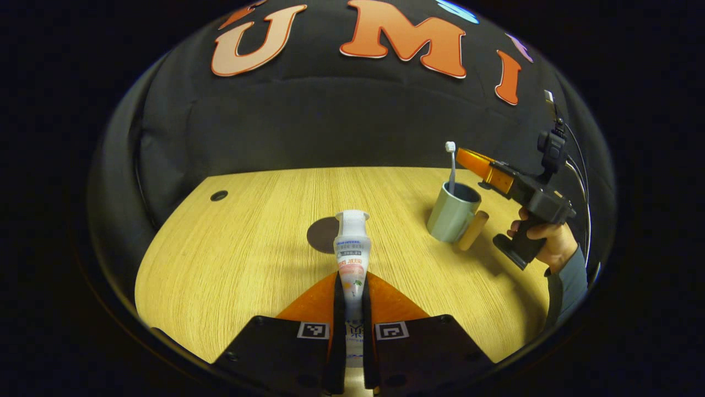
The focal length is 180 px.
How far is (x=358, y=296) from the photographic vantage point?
0.314ft

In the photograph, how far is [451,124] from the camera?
1.632 ft

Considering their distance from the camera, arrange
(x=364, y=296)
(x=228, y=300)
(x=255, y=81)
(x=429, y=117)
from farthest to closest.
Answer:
(x=429, y=117) > (x=255, y=81) > (x=228, y=300) > (x=364, y=296)

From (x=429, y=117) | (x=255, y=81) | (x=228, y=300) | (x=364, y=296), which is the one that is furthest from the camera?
(x=429, y=117)

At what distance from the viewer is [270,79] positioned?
34.5 centimetres

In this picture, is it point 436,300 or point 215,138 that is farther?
point 215,138

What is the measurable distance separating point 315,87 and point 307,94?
33 mm

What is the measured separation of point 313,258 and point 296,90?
0.49 meters

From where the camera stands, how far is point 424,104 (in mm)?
449

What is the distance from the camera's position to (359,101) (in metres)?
0.44

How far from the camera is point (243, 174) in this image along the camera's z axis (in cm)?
55.5

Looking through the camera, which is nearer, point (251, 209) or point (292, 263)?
point (292, 263)

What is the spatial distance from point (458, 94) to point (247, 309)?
83.5 centimetres

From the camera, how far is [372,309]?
0.257ft

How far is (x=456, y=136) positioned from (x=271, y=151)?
661mm

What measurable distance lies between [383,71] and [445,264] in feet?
1.87

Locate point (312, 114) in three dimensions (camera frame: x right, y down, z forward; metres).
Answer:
(-0.118, -0.292, 0.456)

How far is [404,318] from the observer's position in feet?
0.23

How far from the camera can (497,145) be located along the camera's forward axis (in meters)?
0.55

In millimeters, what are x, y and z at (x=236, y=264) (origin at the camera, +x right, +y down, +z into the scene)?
(-217, 133, 258)

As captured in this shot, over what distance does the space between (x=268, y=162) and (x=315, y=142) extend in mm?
188

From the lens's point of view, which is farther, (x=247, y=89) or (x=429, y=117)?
(x=429, y=117)

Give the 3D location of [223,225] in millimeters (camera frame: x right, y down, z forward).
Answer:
(-307, 64, 338)
